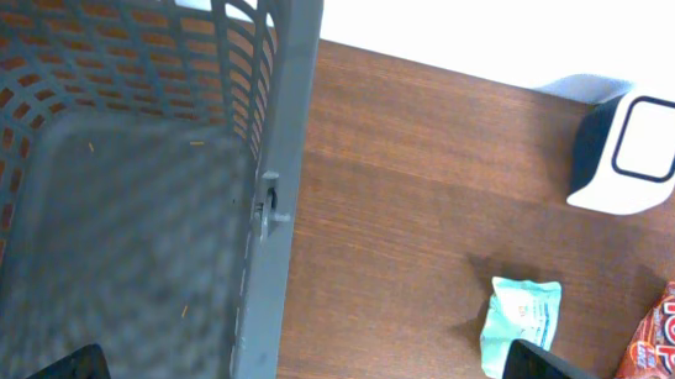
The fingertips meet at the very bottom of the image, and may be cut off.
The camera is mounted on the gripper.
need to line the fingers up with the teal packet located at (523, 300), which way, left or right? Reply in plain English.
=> Compared with the jaws, the teal packet located at (523, 300) is off to the right.
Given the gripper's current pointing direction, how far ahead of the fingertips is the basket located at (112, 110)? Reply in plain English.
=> Only counting the approach direction, the basket located at (112, 110) is forward of the fingertip plane by 37.3 centimeters.
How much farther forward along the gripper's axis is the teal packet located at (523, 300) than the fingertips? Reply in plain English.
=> Projected onto the approach axis, the distance from the fingertips to the teal packet located at (523, 300) comes to 28.6 centimeters.
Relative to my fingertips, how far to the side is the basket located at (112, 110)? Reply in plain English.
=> The arm's lateral step to align the jaws with the basket located at (112, 110) is 21.5 centimeters left.
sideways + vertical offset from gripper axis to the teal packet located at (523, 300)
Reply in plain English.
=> To line the gripper up with the teal packet located at (523, 300) in its own frame, it should move 23.5 centimeters right and 19.7 centimeters down.
